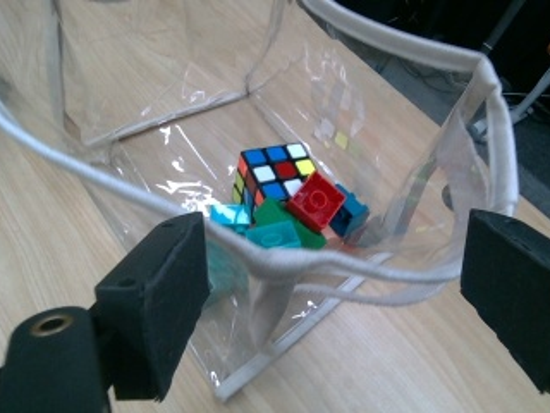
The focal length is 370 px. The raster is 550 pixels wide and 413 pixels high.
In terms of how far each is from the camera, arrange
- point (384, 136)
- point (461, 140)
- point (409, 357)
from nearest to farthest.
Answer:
point (461, 140) < point (409, 357) < point (384, 136)

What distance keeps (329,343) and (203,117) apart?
0.836 feet

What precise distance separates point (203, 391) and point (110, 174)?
196 mm

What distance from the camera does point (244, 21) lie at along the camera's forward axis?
0.525m

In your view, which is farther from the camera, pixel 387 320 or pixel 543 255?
pixel 387 320

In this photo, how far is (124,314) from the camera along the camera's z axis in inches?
2.56

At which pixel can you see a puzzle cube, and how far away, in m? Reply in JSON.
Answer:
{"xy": [270, 172], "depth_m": 0.297}

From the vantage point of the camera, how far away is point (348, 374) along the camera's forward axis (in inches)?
10.89

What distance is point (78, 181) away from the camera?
1.068 feet

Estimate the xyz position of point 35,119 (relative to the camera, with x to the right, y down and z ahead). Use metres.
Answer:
(-0.214, -0.078, 0.352)

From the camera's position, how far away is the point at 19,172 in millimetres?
320

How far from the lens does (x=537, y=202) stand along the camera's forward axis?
1427 millimetres

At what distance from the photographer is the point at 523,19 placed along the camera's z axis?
164.4cm

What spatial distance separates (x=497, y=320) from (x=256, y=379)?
0.216m

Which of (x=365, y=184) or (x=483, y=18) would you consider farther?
(x=483, y=18)

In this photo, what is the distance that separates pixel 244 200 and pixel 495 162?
0.204 m

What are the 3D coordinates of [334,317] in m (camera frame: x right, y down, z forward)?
(0.049, 0.090, 0.300)

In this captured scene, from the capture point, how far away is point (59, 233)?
29.7 centimetres
